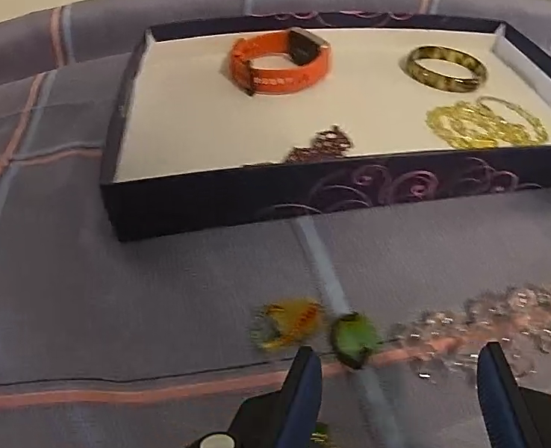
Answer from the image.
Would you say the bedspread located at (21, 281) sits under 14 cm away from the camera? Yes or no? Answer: no
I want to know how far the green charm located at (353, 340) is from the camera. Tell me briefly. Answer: Somewhere near 15.3 cm.
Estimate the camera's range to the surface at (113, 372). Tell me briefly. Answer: That's 15.3 cm.
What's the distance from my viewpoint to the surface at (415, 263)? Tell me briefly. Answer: 18.6 cm or so.
